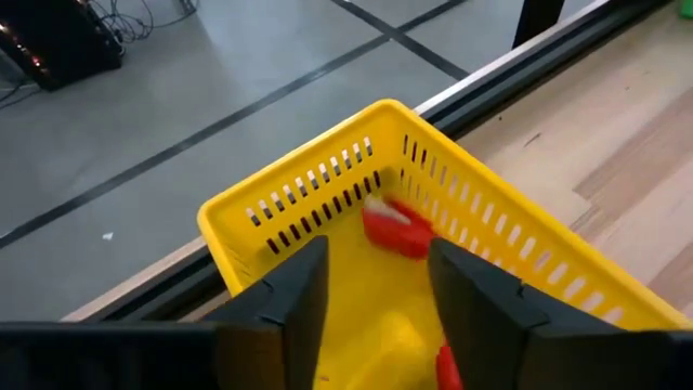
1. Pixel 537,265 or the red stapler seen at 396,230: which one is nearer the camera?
Pixel 537,265.
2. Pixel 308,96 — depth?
166.6 centimetres.
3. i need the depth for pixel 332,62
179.8 centimetres.
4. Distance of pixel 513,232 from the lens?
14.5 centimetres.
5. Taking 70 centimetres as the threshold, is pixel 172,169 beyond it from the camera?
Yes.
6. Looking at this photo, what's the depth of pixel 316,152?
16.7 centimetres.
